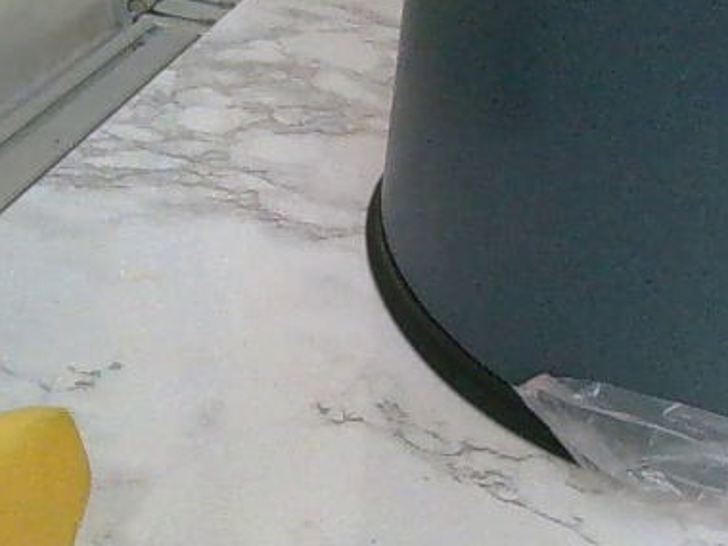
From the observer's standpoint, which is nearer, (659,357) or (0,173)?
(659,357)

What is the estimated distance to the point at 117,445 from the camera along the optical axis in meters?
0.227

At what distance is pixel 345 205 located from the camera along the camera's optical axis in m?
0.314

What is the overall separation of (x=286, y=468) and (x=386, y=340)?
2.29 inches

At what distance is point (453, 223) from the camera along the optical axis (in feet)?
0.714

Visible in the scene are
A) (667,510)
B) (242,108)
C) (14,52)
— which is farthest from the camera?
(14,52)

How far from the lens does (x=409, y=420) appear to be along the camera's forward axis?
0.237 m

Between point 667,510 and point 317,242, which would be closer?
point 667,510

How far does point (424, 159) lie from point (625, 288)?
0.073 meters

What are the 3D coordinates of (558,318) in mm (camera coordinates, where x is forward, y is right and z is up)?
(204, 54, -13)

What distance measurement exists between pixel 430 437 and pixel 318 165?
147mm

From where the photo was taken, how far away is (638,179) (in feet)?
0.544

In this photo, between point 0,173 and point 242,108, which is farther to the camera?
point 242,108

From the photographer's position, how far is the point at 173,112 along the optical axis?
36.1cm

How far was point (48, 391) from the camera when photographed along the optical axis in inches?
9.45

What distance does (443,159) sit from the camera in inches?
8.46

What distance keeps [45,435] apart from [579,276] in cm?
13.7

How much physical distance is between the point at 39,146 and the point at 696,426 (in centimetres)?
29.1

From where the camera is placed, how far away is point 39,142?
0.346 m

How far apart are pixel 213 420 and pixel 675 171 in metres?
0.151

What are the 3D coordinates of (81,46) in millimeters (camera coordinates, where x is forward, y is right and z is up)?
(452, -164, 133)

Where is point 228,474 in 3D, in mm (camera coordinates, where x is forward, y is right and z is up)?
(222, -37, -56)

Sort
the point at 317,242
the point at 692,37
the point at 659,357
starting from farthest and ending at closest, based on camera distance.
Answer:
the point at 317,242 → the point at 659,357 → the point at 692,37
